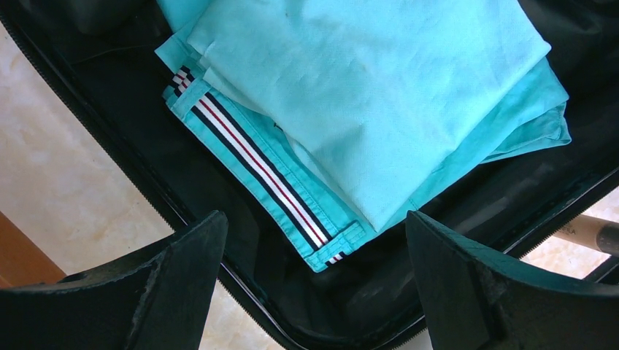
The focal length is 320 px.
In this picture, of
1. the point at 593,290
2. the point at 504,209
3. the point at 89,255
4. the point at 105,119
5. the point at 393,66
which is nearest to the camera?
the point at 593,290

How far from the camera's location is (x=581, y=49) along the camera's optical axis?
0.309 metres

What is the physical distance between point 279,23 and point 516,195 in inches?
9.07

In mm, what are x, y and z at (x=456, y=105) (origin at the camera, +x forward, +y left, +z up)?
(244, -110, 54)

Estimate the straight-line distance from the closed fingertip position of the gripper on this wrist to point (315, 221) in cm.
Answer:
11.2

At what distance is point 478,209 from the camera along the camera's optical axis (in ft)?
0.867

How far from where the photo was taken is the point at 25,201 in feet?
0.917

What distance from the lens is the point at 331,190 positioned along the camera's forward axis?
25.9 cm

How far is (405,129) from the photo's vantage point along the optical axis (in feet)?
0.769

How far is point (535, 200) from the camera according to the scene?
0.252 m

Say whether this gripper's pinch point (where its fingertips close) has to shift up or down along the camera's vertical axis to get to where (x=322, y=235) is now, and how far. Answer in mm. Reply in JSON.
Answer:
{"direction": "down", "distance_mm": 31}

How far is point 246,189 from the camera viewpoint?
0.923ft

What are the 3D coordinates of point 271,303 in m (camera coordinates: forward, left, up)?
(0.224, 0.031, -0.092)

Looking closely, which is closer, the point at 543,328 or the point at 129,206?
the point at 543,328

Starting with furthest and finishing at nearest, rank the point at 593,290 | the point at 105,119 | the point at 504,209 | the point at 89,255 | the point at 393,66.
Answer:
the point at 89,255 > the point at 504,209 > the point at 393,66 > the point at 105,119 > the point at 593,290

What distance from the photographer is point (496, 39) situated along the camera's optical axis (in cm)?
23.8

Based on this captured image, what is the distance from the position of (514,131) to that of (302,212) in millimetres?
199

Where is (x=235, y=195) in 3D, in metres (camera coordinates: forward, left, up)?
(0.277, 0.070, -0.018)

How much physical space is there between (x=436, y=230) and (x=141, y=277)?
3.72 inches

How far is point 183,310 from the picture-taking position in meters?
0.100

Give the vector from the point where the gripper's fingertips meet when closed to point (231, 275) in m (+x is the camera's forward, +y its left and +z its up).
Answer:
(0.055, 0.054, -0.046)

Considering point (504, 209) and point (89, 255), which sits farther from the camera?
point (89, 255)

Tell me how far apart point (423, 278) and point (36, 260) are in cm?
32.8

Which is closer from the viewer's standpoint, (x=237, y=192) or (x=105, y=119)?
(x=105, y=119)

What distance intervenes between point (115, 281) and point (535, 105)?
0.314 metres

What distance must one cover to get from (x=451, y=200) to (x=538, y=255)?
189 millimetres

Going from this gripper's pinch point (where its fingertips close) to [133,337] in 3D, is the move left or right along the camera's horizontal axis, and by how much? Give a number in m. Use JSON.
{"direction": "left", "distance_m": 0.042}
